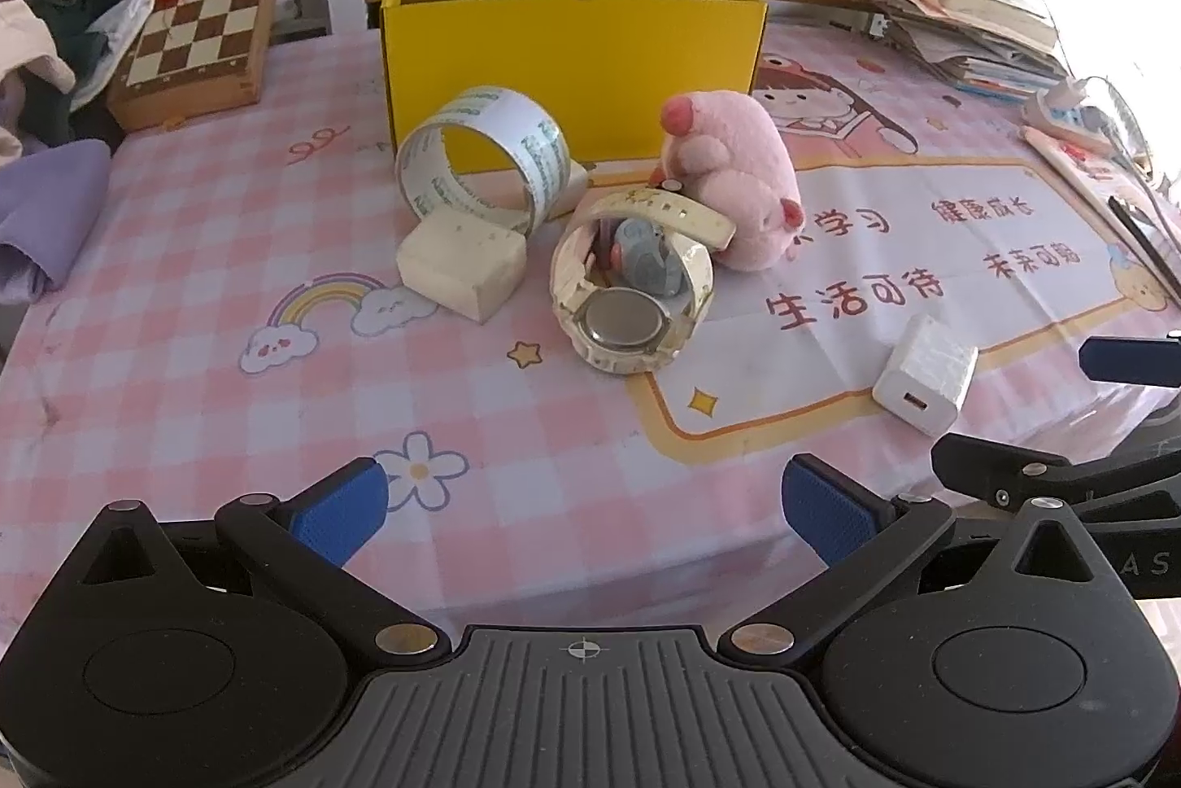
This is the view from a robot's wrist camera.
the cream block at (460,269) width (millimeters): 60
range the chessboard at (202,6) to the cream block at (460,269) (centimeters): 42.3
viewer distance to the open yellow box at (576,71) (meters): 0.345
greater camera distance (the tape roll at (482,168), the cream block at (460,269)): tape roll
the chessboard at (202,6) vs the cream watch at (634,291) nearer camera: cream watch
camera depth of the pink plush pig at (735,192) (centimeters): 29.9
